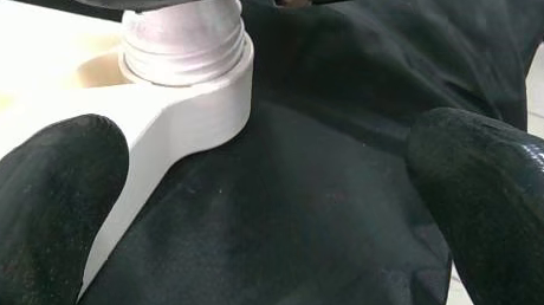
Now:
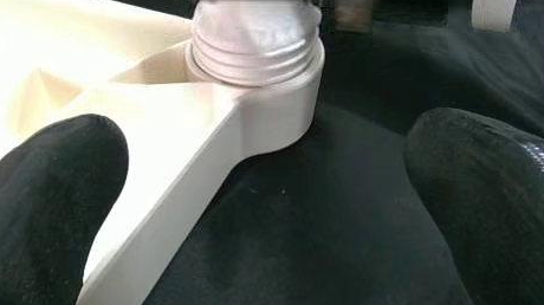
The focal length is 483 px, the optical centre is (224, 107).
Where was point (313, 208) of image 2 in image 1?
[250, 205]
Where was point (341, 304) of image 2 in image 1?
[272, 296]
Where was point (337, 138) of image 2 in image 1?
[276, 137]
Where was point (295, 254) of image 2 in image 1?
[230, 251]
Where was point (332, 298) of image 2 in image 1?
[264, 290]
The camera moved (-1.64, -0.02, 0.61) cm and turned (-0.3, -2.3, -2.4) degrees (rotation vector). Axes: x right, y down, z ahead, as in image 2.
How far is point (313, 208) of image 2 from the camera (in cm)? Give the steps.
In image 1: (250, 205)
Lens distortion: small
Corrected for the turn = (250, 205) rotated by (0.3, 2.3, 2.4) degrees = (265, 204)
Disparity in x = 265 − 313 = -48 px
Pixels from centre = 265 − 224 = 41 px
Depth = (focal length × move right − pixels from centre × move ahead) ÷ disparity = (483 × (-1.64) − 41 × 0.61) ÷ (-48) = (-792.12 − 25.01) ÷ (-48) = -817.13 ÷ (-48) = 17.0 cm
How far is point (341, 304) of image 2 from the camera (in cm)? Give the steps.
In image 1: (272, 296)
Lens distortion: small
Corrected for the turn = (272, 296) rotated by (0.3, 2.3, 2.4) degrees = (284, 296)
Disparity in x = 284 − 341 = -57 px
Pixels from centre = 284 − 224 = 60 px
Depth = (focal length × move right − pixels from centre × move ahead) ÷ disparity = (483 × (-1.64) − 60 × 0.61) ÷ (-57) = (-792.12 − 36.6) ÷ (-57) = -828.72 ÷ (-57) = 14.5 cm
